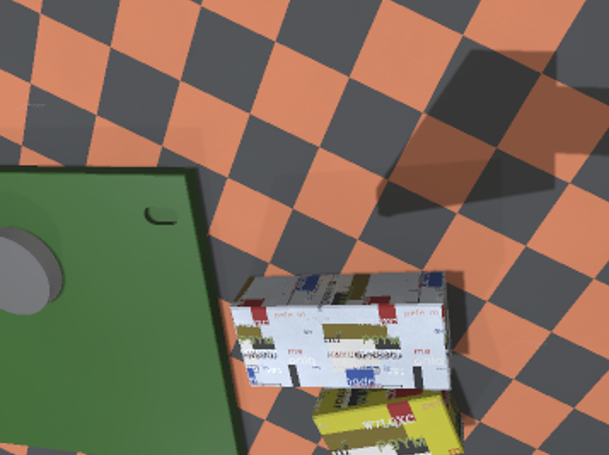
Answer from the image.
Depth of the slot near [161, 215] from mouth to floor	0.3cm
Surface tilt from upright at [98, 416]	90 degrees
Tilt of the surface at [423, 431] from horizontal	0 degrees
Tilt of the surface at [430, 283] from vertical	0 degrees
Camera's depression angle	60 degrees
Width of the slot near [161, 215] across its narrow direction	0.9cm
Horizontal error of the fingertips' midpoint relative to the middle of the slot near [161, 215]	9.6cm
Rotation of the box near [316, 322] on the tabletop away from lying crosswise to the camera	10 degrees
